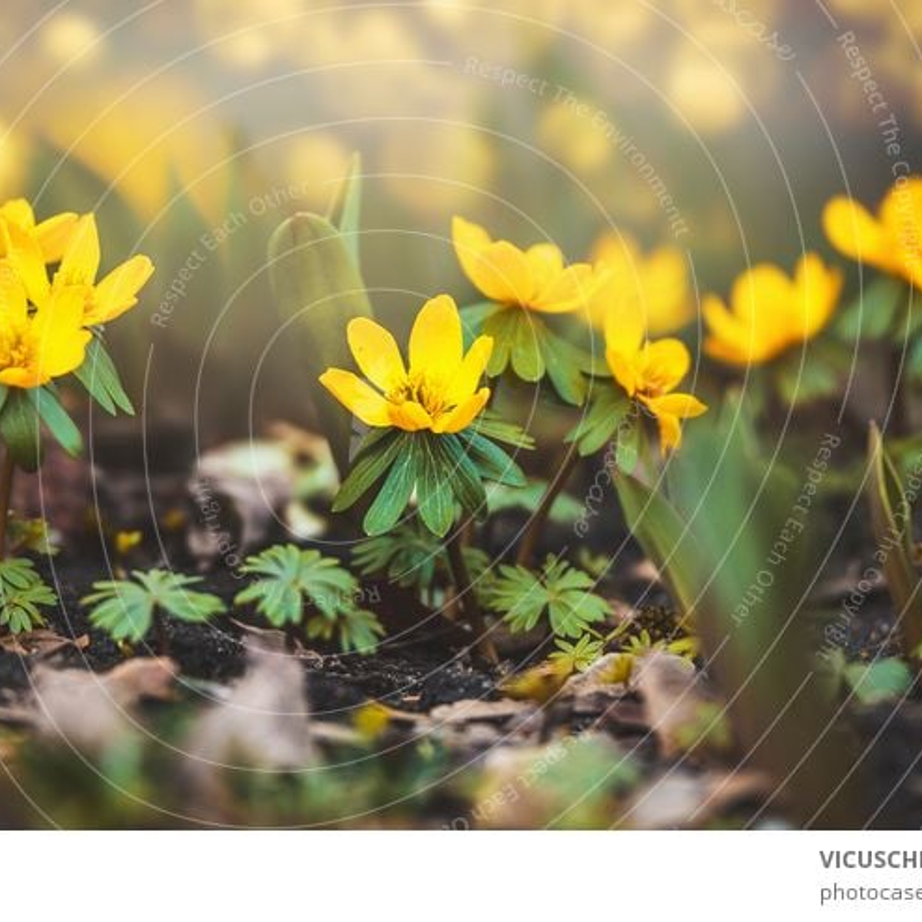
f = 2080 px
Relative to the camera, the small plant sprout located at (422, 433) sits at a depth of 37.7 cm.
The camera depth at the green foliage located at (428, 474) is 37.7 cm.
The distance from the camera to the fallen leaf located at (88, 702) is 38.4 cm.
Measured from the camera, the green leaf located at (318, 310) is 38.4 cm away.
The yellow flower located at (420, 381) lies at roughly 37.8 cm from the camera.
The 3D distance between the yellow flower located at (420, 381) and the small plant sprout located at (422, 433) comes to 1.0 cm.
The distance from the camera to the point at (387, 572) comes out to 39.2 cm.
